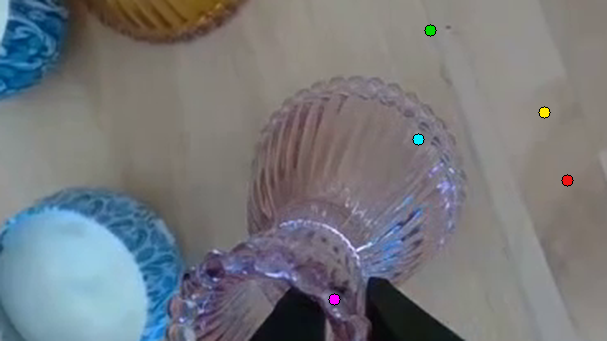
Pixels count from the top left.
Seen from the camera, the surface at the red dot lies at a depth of 0.31m.
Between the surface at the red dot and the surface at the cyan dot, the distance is 0.22m.
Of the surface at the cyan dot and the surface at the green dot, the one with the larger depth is the surface at the green dot.
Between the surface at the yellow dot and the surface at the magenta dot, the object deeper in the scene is the surface at the yellow dot.
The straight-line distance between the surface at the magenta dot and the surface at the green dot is 0.11m.
